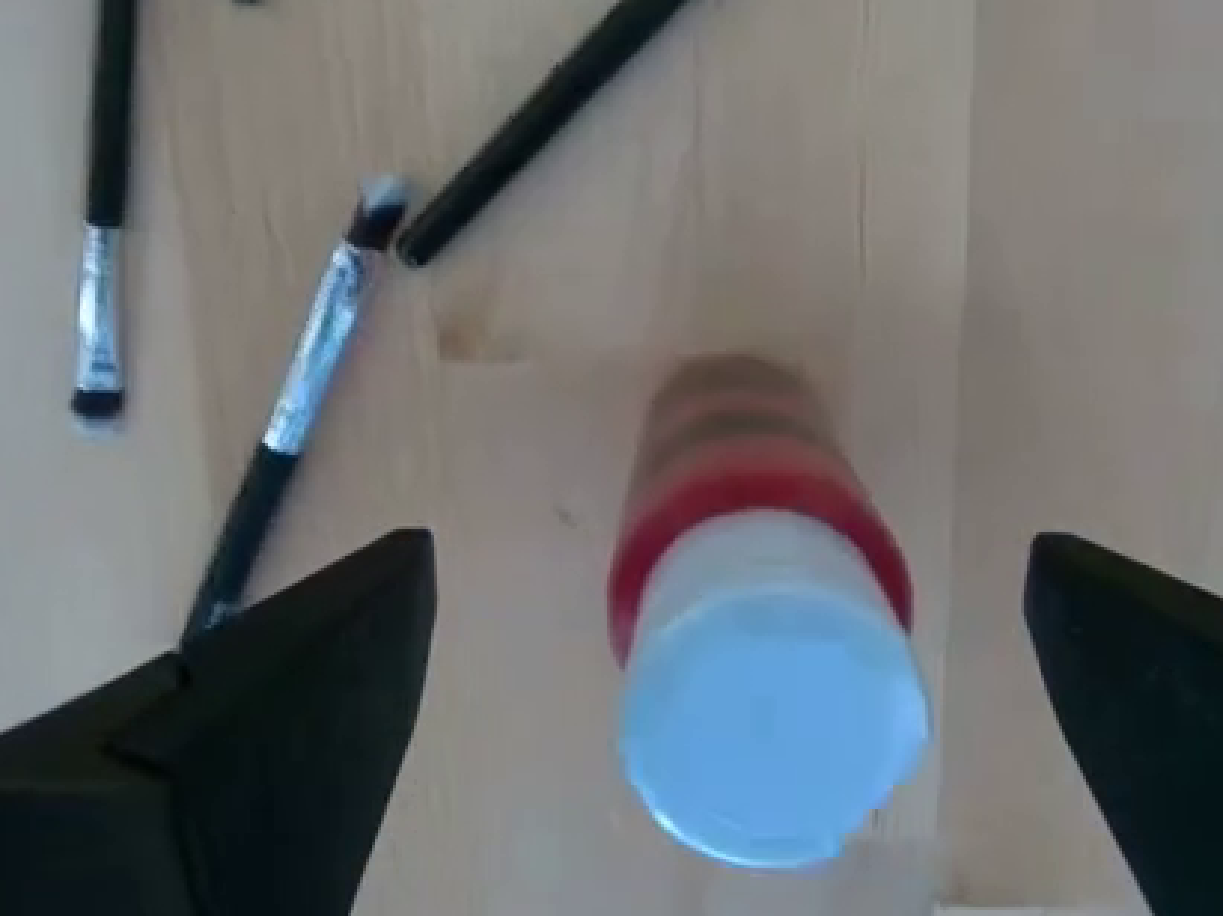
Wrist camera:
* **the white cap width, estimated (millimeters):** 25
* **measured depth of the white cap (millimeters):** 81
